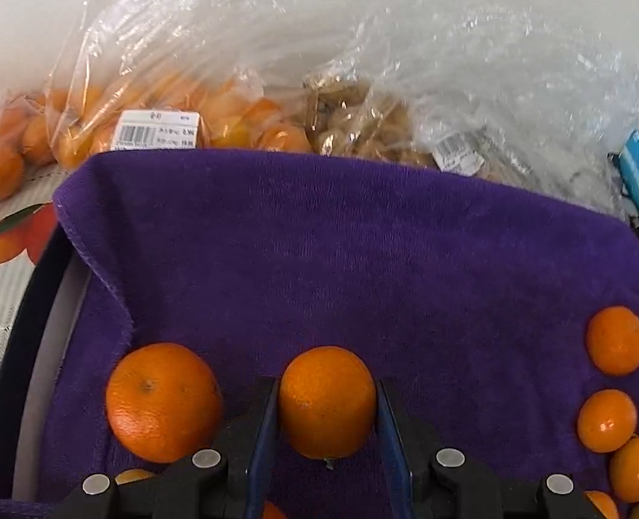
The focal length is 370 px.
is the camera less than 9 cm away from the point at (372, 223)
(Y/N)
N.
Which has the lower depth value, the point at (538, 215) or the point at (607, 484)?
That would be the point at (607, 484).
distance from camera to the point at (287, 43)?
I'd estimate 21.0 cm.
